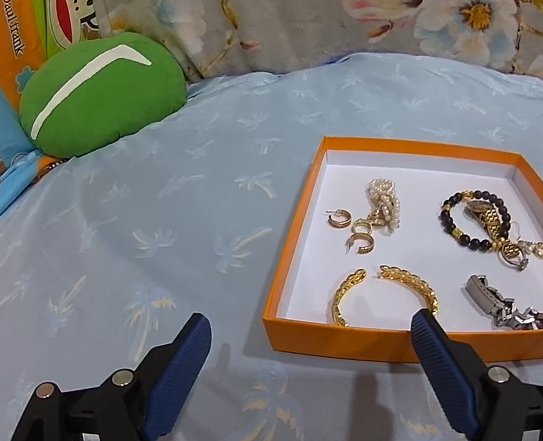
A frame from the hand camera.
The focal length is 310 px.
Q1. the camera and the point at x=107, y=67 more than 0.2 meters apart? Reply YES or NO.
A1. YES.

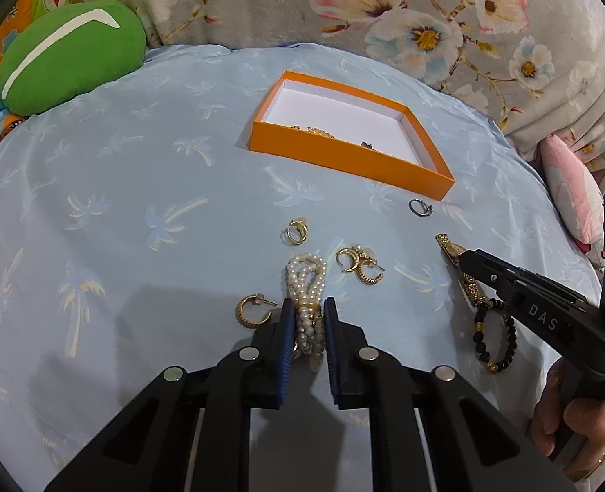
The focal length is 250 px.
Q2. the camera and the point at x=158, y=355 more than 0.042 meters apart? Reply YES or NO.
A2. YES.

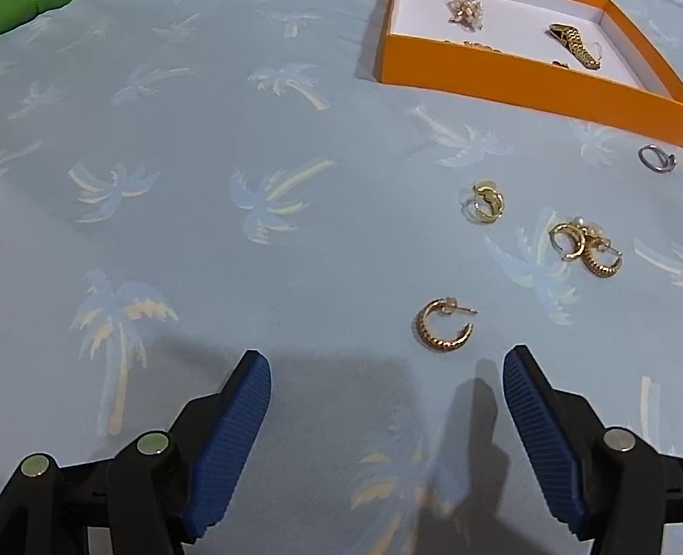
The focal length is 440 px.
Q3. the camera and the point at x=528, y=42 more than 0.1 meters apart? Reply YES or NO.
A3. YES.

